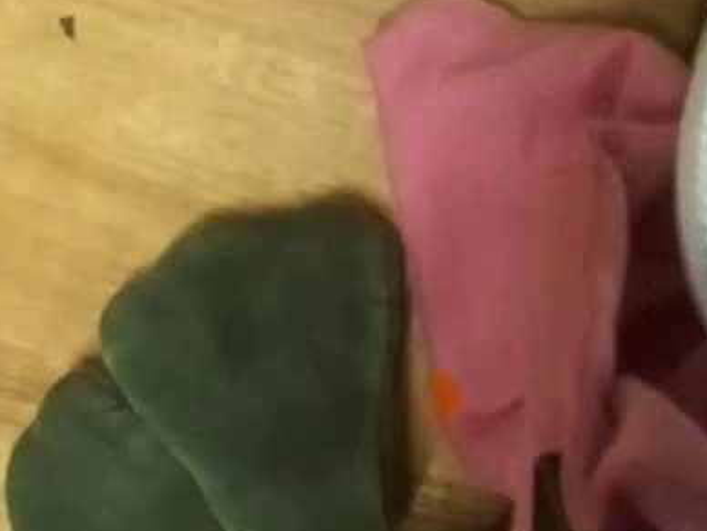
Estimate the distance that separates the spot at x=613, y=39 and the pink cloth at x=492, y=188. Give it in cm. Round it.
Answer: About 4 cm.
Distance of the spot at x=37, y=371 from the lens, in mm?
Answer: Looks like 303 mm.
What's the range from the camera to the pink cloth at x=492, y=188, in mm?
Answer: Estimated at 256 mm.
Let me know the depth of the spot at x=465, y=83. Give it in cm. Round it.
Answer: I'd say 26 cm.
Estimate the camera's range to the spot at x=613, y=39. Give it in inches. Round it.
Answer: The camera is 10 in from the spot at x=613, y=39.
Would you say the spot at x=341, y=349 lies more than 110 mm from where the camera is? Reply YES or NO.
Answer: YES
